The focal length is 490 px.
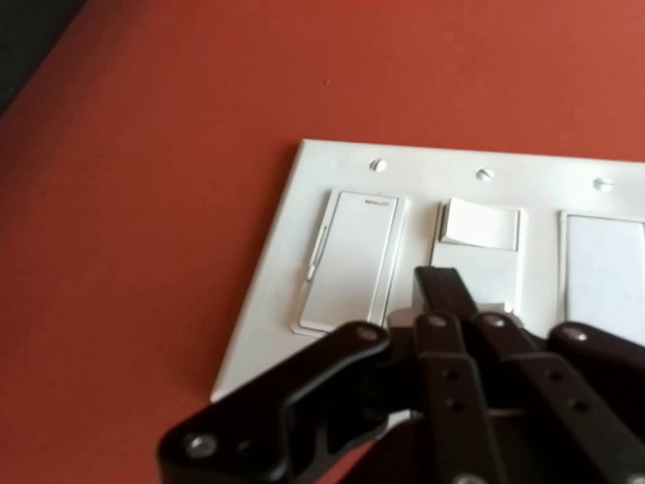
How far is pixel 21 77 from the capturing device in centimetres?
25.1

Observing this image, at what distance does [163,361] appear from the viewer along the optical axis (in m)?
0.189

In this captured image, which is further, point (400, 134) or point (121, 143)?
point (121, 143)

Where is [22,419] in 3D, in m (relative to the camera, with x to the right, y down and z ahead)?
(-0.111, 0.066, 0.189)

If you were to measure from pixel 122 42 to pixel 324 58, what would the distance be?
0.388 feet

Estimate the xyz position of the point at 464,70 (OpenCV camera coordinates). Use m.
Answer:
(0.067, -0.081, 0.230)

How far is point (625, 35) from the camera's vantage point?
22.4 cm

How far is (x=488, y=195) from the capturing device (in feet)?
0.603

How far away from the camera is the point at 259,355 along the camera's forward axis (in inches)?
6.77

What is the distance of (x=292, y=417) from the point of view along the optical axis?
0.094m

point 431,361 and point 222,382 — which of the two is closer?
point 431,361

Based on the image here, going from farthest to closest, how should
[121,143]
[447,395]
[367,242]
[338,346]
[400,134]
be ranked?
1. [121,143]
2. [400,134]
3. [367,242]
4. [338,346]
5. [447,395]

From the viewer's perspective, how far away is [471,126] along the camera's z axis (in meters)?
0.213

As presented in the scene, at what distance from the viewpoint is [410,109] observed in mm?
224

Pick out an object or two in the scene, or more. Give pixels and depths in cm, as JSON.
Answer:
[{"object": "piano-side switch", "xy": [349, 262], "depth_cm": 18.2}, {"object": "door-side switch", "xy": [612, 276], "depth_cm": 15.8}]

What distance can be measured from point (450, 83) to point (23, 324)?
212mm

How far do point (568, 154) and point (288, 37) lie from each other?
6.03 inches
